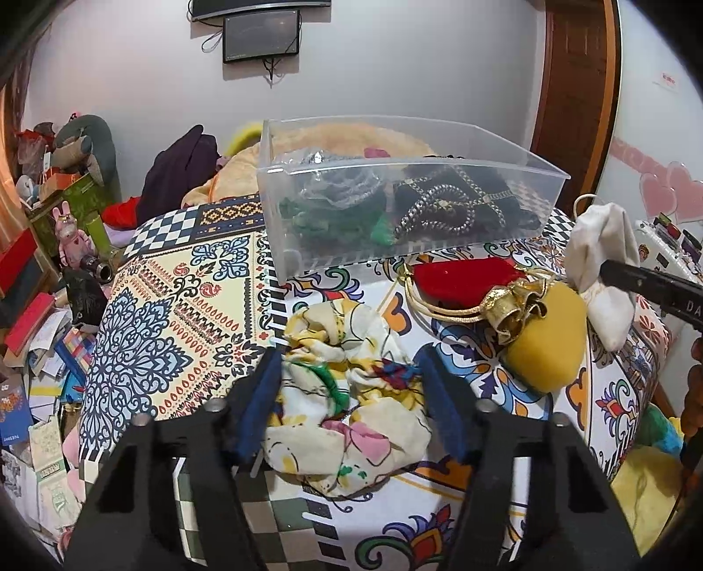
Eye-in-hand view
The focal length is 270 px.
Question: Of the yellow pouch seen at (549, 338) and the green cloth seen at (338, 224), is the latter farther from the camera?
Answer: Yes.

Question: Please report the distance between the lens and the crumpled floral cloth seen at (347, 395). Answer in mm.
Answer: The camera is 103mm from the crumpled floral cloth seen at (347, 395).

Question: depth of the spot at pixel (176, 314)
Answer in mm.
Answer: About 149mm from the camera.

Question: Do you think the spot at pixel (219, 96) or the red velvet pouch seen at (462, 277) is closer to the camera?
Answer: The red velvet pouch seen at (462, 277), I think.

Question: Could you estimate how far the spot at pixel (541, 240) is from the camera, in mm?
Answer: I'd say 225mm.

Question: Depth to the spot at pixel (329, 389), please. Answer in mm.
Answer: I'd estimate 103mm.

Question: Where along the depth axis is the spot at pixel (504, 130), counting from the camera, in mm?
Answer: Its depth is about 1670mm.

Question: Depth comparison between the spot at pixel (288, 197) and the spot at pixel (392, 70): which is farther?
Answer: The spot at pixel (392, 70) sits farther back.

